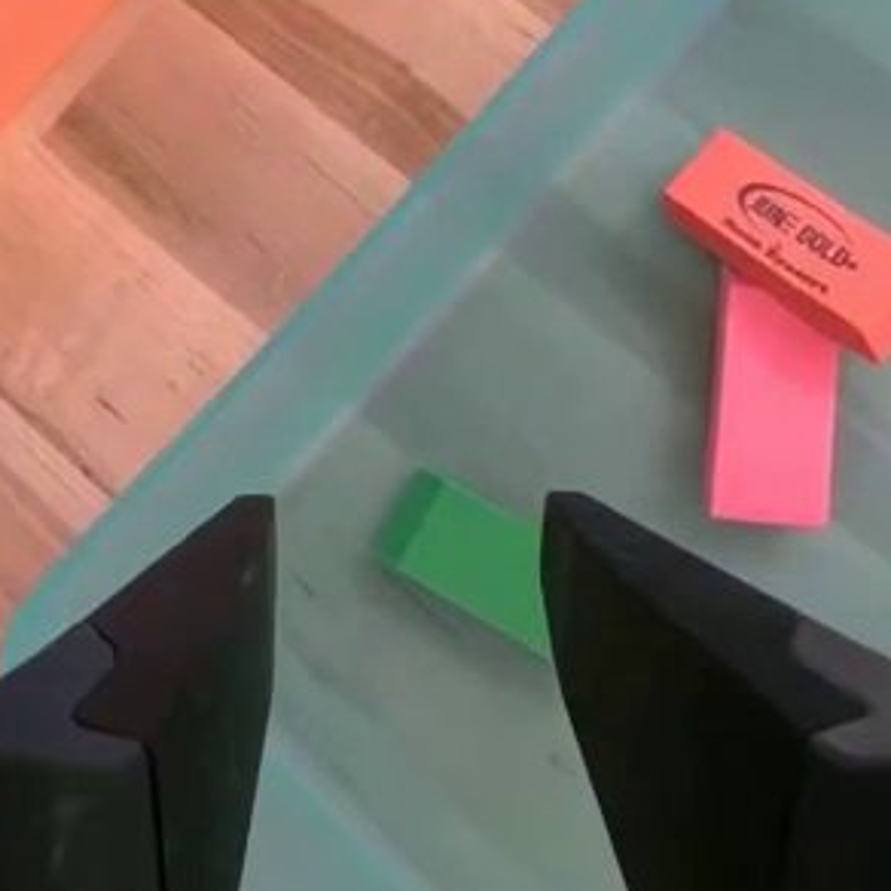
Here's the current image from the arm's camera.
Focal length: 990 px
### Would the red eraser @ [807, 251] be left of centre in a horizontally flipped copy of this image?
yes

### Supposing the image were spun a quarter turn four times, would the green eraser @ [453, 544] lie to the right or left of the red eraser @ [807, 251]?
left

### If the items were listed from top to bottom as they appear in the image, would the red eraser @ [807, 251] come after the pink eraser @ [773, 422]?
no

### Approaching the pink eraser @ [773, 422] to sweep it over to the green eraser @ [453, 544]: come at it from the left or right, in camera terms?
right

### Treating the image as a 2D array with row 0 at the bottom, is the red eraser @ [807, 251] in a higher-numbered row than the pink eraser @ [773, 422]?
yes

